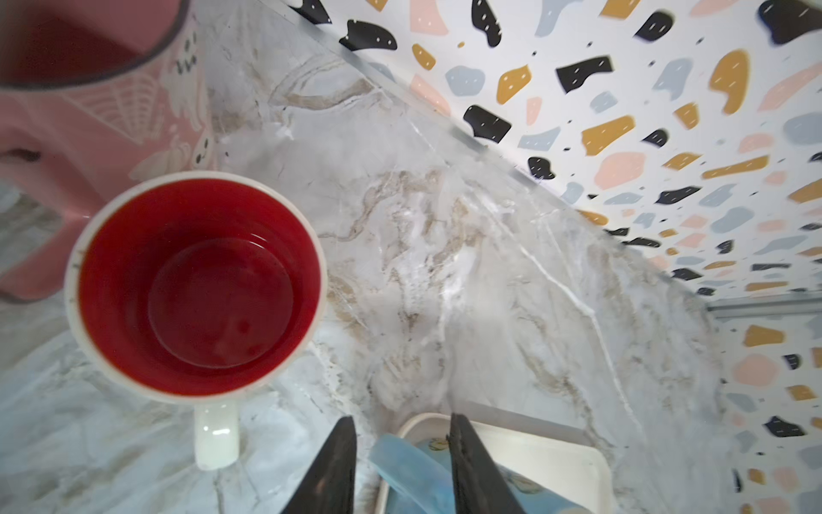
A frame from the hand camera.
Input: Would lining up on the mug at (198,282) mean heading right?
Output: no
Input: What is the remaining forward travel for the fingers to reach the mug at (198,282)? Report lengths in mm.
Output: about 87mm
